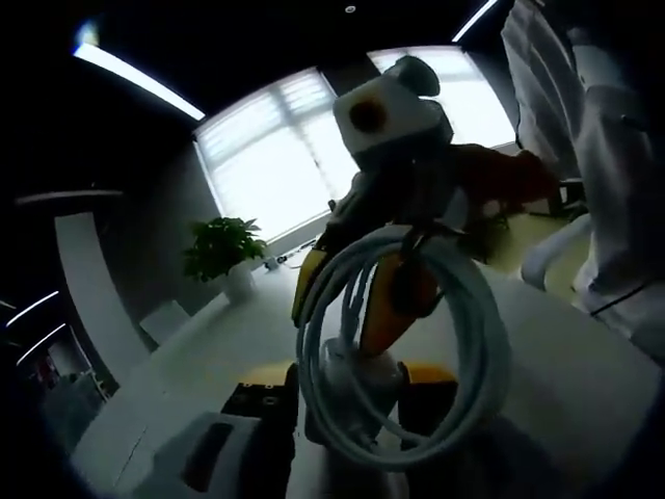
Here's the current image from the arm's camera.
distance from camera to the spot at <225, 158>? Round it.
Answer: around 2.0 m
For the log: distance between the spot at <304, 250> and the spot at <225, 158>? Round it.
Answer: around 1.8 m
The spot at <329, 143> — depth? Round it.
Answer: around 2.1 m
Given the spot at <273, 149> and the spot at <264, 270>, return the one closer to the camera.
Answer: the spot at <264, 270>
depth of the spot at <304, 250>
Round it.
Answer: around 1.3 m
